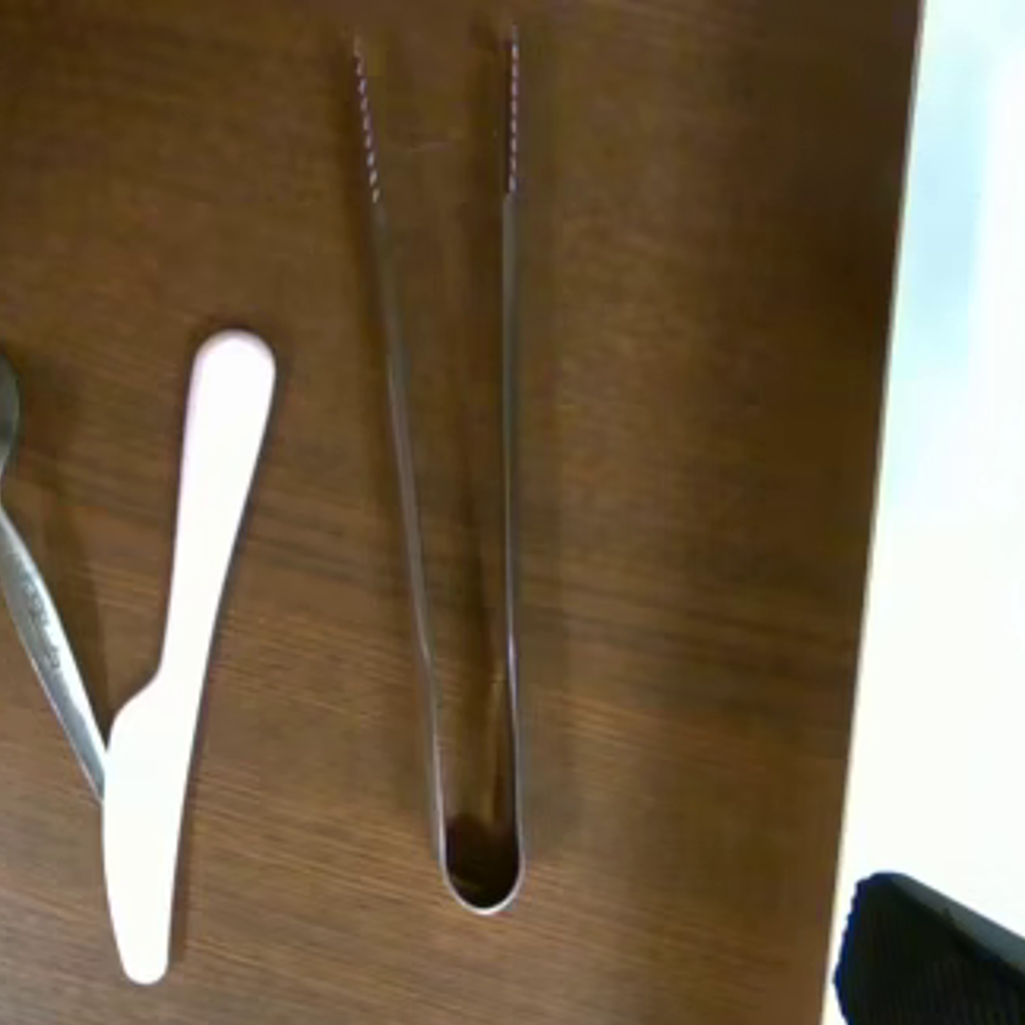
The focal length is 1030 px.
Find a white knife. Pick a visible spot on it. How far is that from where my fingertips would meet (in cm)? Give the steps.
Where the fingertips would meet: pixel (353, 936), depth: about 9.5 cm
White knife: pixel (153, 729), depth: about 27.7 cm
Ahead = object depth - fingertip depth = 27.7 - 9.5 = 18.2 cm
Right of the fingertips: about -5.6 cm
Down from the fingertips: about 0.8 cm
Straight-line distance = sqrt(ahead^2 + right^2 + down^2) = sqrt(18.2^2 + (-5.6)^2 + 0.8^2) = 19.1 cm
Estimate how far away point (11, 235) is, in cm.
28.6
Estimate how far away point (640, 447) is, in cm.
27.2
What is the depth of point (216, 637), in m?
0.278
